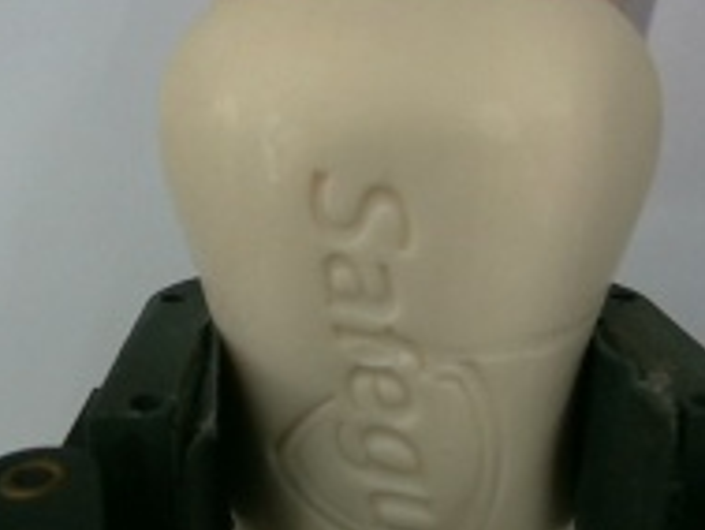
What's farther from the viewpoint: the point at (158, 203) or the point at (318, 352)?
the point at (158, 203)
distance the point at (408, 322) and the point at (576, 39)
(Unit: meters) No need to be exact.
0.03 m
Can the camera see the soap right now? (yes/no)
yes
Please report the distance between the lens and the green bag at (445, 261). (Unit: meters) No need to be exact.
no green bag in view
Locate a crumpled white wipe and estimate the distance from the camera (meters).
no crumpled white wipe in view
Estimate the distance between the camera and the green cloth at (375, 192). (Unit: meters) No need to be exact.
can't see any green cloth
